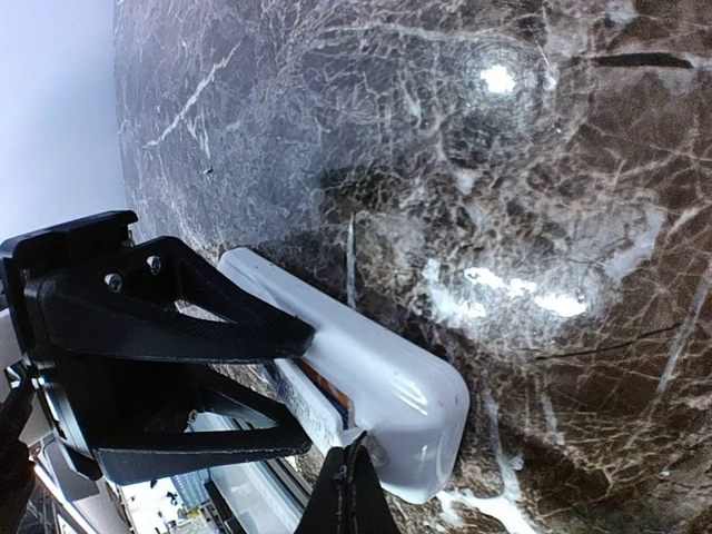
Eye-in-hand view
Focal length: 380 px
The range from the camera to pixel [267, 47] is 12.3 centimetres.
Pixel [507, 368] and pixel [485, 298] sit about 1.7 centimetres from each other.
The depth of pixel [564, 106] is 5.5 centimetres.
